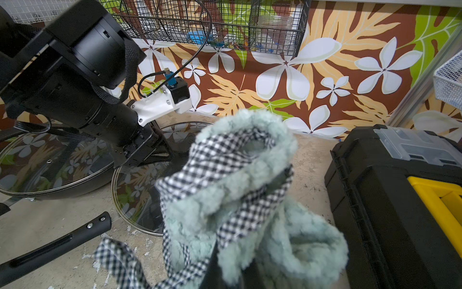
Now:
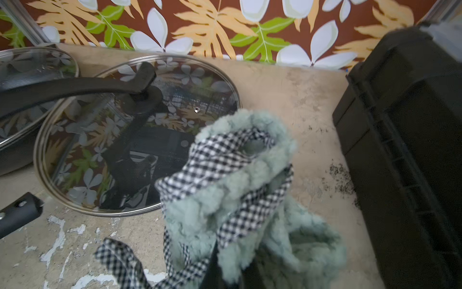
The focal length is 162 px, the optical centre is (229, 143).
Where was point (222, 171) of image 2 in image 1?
moved
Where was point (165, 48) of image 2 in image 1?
[196, 108]
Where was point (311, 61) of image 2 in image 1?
[310, 130]
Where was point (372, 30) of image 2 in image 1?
[356, 114]
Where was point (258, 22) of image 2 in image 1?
[268, 100]
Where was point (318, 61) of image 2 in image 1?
[316, 130]
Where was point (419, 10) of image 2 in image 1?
[389, 106]
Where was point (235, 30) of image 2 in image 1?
[251, 103]
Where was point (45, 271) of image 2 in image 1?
[95, 276]
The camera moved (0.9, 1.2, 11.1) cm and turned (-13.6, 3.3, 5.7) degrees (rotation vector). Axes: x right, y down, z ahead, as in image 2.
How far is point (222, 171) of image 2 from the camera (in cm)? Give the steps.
In image 1: it moved, so can't triangulate
Depth ≈ 6.6 cm
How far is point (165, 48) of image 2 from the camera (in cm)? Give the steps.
In image 1: (196, 108)
Lens distortion: small, but non-square pixels can throw off triangulation
Depth ≈ 56.7 cm
